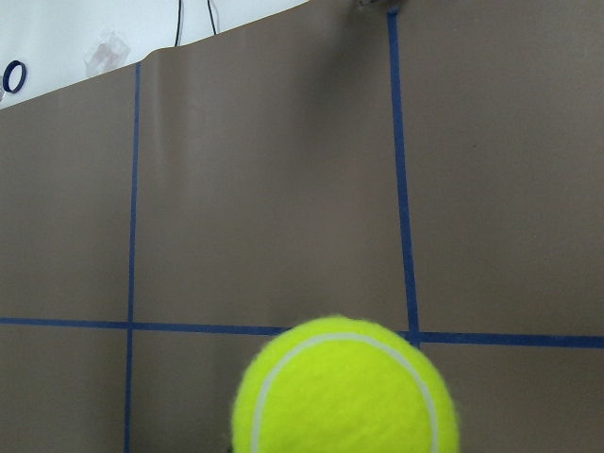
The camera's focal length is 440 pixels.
The distance between the lens and the point at (563, 91) is 41.0 centimetres.
The difference in camera distance, the point at (62, 179) minus the point at (452, 254), is 30.2 centimetres.
From the point at (483, 187) to the point at (381, 30) it is 21.5 centimetres.
The estimated depth of the point at (346, 285) from the camera is 49.0 centimetres.
By my estimate, the point at (74, 89) is 76.0 centimetres from the camera.
The point at (483, 187) has a depth from the camera of 43.5 centimetres.
